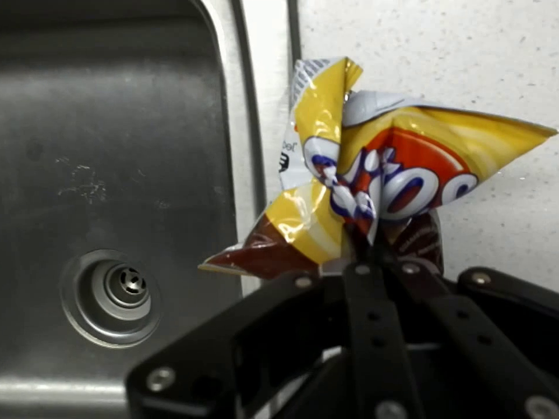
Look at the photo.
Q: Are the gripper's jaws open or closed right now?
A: The gripper is closed, pinching the crumpled wrapper.
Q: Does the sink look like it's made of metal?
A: Yes, it looks metallic.
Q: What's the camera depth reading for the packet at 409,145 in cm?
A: 14.7 cm
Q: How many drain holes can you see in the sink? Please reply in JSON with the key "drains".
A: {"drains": 1}
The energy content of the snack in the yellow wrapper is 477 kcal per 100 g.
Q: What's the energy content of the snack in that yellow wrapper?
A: 477 kcal per 100 g
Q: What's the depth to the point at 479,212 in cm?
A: 27.5 cm
